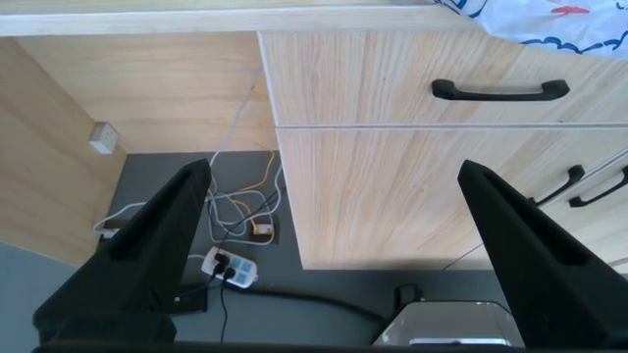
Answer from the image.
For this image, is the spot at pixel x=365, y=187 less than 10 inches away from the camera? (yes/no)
No
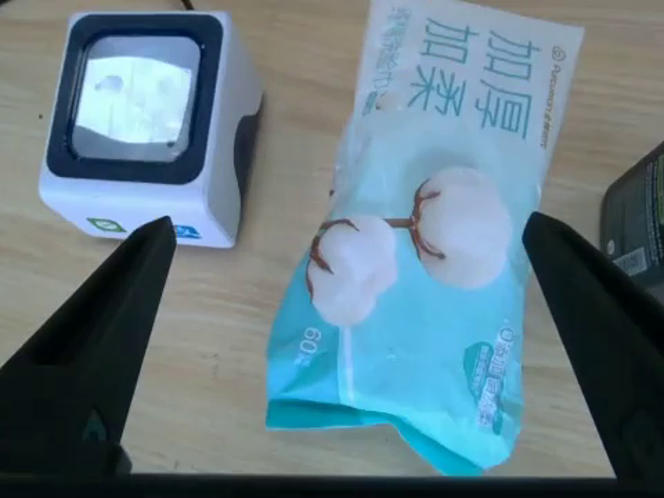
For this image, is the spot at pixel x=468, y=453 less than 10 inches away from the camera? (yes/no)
Yes
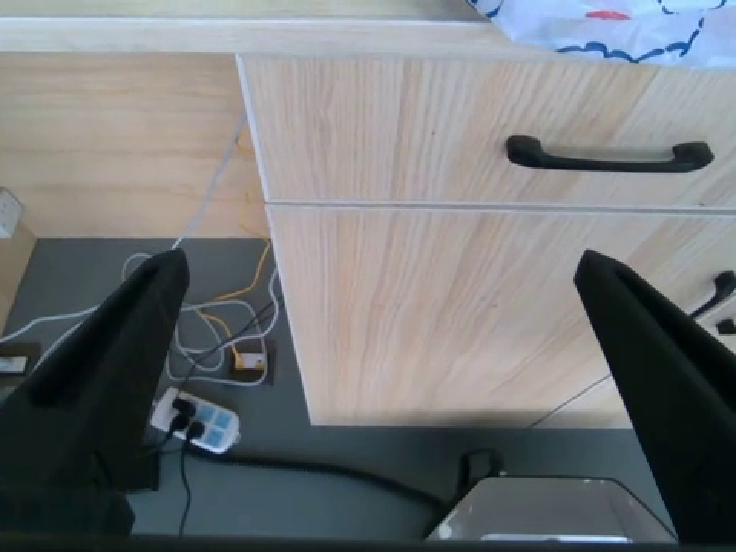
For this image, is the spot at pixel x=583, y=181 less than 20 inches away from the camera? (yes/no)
Yes
